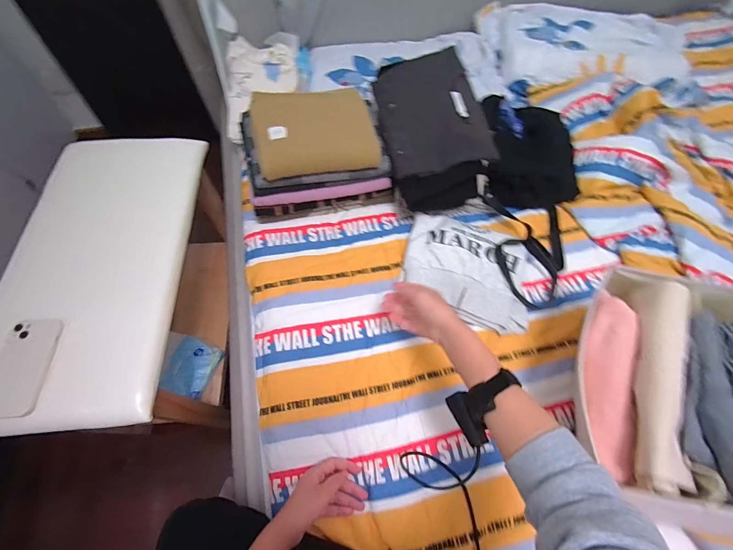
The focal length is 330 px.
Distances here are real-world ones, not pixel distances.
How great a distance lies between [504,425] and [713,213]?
856 millimetres

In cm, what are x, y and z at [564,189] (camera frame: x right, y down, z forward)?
(48.1, -20.7, 80.9)

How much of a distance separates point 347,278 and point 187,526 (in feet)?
1.578

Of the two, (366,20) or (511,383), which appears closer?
(511,383)

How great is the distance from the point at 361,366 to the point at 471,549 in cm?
32.7

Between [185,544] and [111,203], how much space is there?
24.83 inches

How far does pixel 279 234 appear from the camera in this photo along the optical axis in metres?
0.763

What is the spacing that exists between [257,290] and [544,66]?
0.972m

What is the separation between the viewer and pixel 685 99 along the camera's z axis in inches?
38.32

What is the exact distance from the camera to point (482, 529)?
20.74 inches

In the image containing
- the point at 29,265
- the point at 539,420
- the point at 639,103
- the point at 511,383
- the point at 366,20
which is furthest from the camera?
the point at 366,20

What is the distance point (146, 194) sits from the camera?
70.3cm

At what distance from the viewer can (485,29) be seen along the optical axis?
1054 millimetres

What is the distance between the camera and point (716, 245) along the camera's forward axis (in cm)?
67.5

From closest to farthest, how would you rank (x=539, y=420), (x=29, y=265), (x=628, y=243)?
1. (x=539, y=420)
2. (x=29, y=265)
3. (x=628, y=243)

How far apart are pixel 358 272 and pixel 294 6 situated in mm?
753

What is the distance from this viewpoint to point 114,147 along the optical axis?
2.311ft

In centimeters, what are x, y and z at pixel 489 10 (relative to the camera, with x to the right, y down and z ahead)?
(37.9, -81.1, 102.4)

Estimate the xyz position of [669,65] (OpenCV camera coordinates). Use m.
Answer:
(0.862, -0.595, 0.946)

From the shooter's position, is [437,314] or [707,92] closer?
[437,314]

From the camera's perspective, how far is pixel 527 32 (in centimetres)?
99.3

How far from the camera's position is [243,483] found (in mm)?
611

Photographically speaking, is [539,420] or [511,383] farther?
[511,383]
